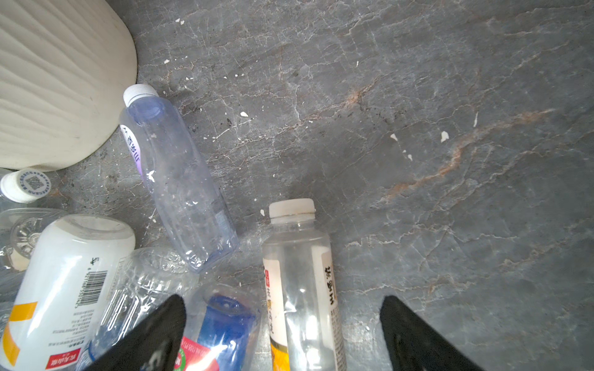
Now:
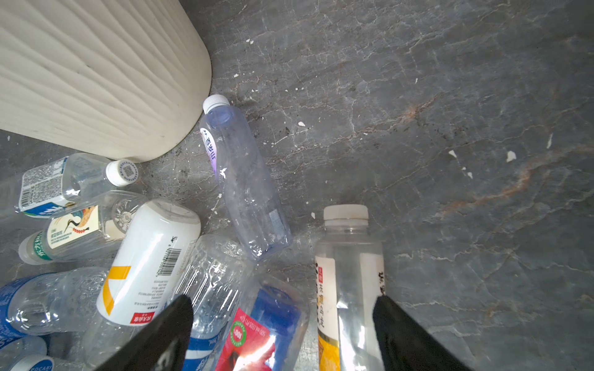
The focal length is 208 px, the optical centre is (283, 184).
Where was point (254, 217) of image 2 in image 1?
[190, 223]
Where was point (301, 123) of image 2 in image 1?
[243, 114]
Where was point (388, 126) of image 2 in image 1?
[333, 112]
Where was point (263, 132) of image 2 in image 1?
[202, 126]
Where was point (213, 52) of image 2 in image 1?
[137, 34]
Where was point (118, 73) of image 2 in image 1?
out of view
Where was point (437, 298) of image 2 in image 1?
[386, 282]
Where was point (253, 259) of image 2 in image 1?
[194, 270]
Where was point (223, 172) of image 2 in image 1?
[150, 175]
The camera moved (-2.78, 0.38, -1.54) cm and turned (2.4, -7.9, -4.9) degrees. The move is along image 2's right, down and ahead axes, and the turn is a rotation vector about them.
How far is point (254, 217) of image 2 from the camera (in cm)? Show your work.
Match in image 1: (190, 223)
Lens distortion: small
Without the rotation = (190, 223) rotated by (-2.4, 7.9, 4.9) degrees = (219, 223)
Shift in x = 219 - 254 = -35 px
Pixels from centre = 219 - 283 = -64 px
Depth = (focal length * move right - pixels from centre * move ahead) / shift = (208 * (-2.78) - (-64) * (-1.54)) / (-35) = (-578.24 - 98.56) / (-35) = -676.8 / (-35) = 19.3 cm
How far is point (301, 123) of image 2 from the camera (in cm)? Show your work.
Match in image 1: (243, 114)
Lens distortion: small
Without the rotation = (243, 114) rotated by (-2.4, 7.9, 4.9) degrees = (278, 123)
Shift in x = 278 - 301 = -23 px
Pixels from centre = 278 - 283 = -5 px
Depth = (focal length * move right - pixels from centre * move ahead) / shift = (208 * (-2.78) - (-5) * (-1.54)) / (-23) = (-578.24 - 7.7) / (-23) = -585.94 / (-23) = 25.5 cm
